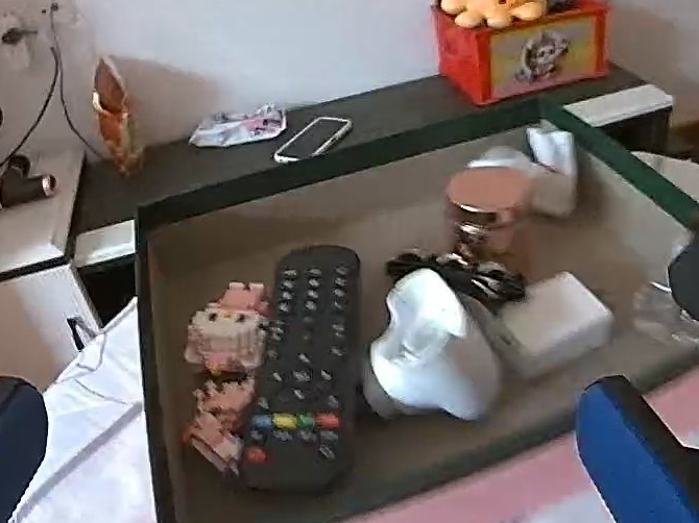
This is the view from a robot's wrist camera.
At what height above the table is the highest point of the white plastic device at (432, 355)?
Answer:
approximately 5.9 cm
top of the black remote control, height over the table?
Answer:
approximately 3.8 cm
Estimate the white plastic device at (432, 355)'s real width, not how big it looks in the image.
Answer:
approximately 4.9 cm
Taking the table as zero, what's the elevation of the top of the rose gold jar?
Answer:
approximately 5.7 cm
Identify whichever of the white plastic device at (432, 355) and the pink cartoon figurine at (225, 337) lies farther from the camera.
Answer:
the pink cartoon figurine
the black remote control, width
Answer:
approximately 4.3 cm
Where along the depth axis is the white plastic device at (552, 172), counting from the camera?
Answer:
approximately 35.7 cm
